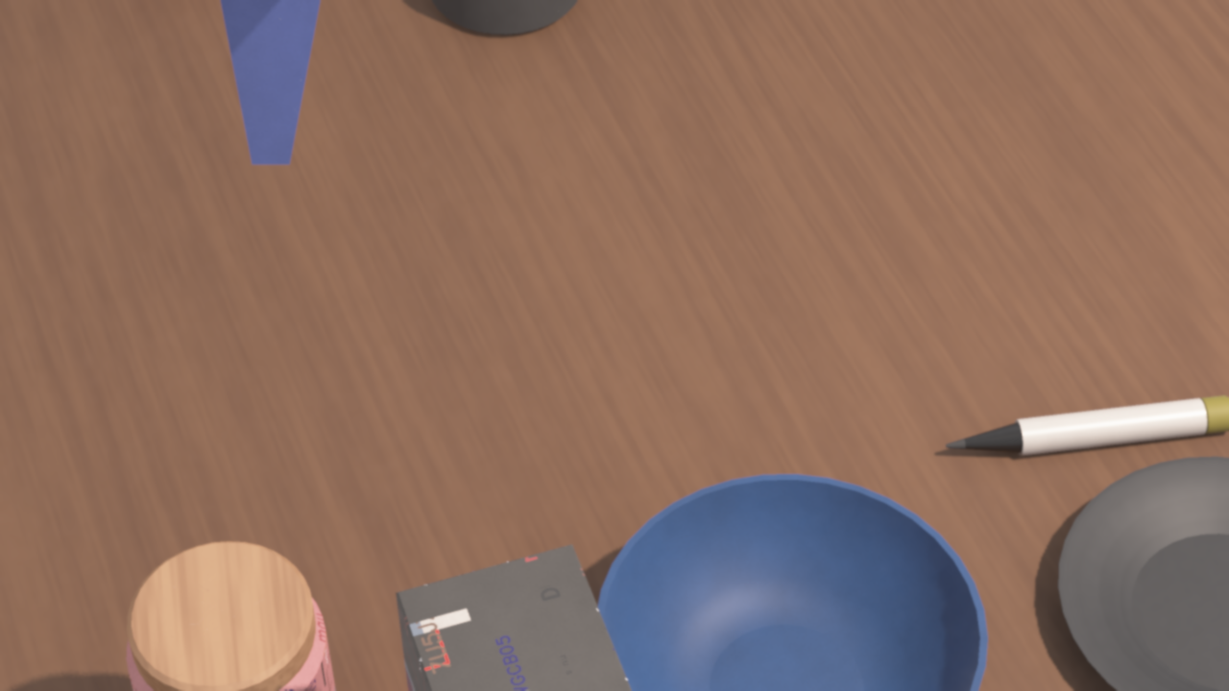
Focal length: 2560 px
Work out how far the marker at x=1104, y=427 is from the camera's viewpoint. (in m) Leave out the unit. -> 1.099
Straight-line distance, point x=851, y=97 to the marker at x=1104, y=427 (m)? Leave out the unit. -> 0.242
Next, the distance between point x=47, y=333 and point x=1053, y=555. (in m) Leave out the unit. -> 0.459
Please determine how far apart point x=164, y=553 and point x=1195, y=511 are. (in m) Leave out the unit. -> 0.434
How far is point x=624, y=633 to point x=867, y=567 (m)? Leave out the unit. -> 0.107
